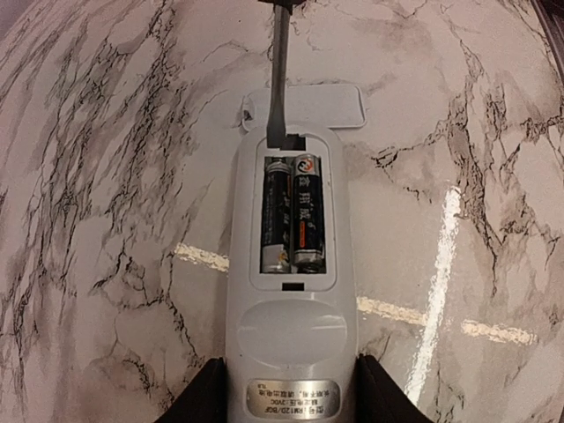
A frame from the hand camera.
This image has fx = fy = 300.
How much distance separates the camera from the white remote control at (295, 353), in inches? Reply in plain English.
The z-distance from the camera to the white remote control at (295, 353) is 3.2 inches.
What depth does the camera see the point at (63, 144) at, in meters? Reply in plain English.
The distance from the camera to the point at (63, 144) is 0.160 meters.
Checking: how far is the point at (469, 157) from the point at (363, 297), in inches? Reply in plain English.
The Euclidean distance from the point at (469, 157) to the point at (363, 297) measures 3.4 inches.
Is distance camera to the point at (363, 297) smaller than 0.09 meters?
no
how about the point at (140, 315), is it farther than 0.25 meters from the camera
no
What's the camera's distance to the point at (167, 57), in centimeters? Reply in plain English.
From where the picture was taken, the point at (167, 57) is about 16.8 centimeters away.
